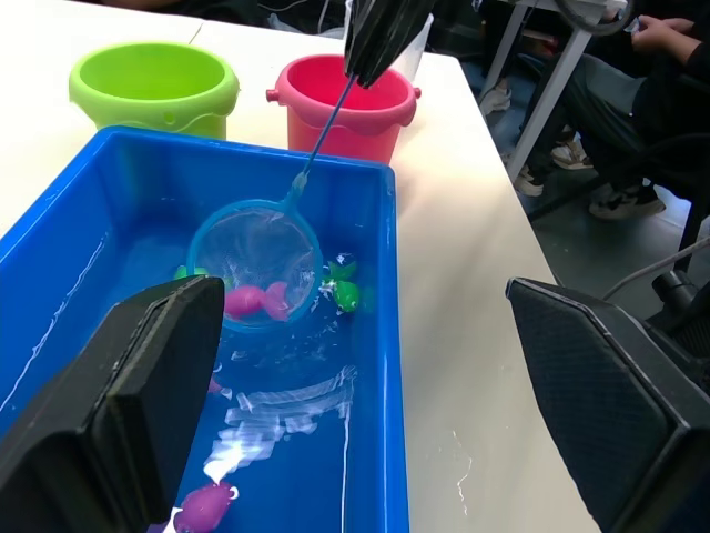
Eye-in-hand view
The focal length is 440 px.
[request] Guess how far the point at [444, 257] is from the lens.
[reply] About 326 mm.
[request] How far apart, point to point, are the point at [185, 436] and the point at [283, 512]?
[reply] It comes to 120 mm.
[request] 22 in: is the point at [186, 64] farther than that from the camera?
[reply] no
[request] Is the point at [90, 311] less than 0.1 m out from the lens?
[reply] no
